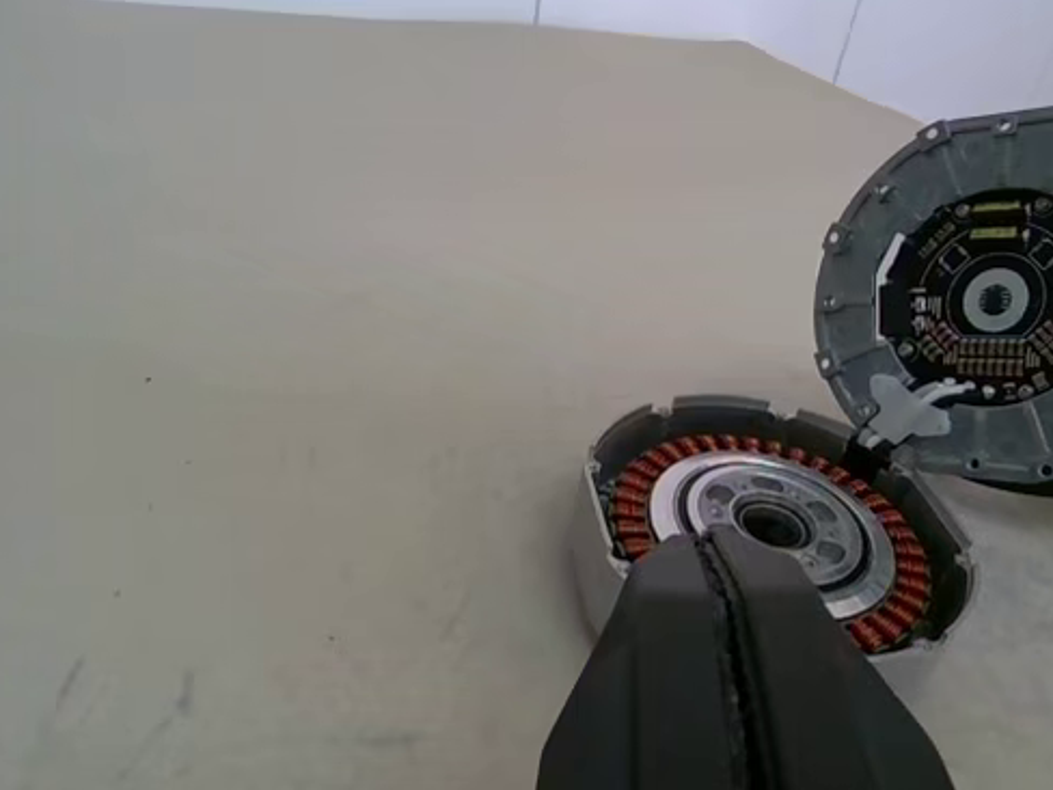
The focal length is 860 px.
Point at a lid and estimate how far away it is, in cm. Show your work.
Location: (1019, 288)
Edge pixels: (1017, 113), (1017, 480)
Apparent size = 480 - 113 = 367 px
Actual size ~ 7.8 cm
Depth = focal length * actual size / apparent size = 860 * 7.8 / 367 = 18.3 cm
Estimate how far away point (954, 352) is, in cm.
19.4
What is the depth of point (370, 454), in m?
0.211
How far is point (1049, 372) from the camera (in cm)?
18.3
